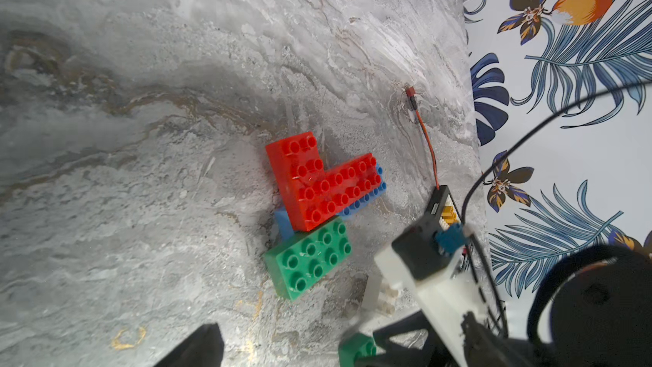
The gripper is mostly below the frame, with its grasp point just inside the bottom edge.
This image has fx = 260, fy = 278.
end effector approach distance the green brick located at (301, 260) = 7.5 centimetres
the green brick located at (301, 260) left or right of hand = left
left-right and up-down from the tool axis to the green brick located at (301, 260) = left: 2.9 centimetres and down: 3.0 centimetres
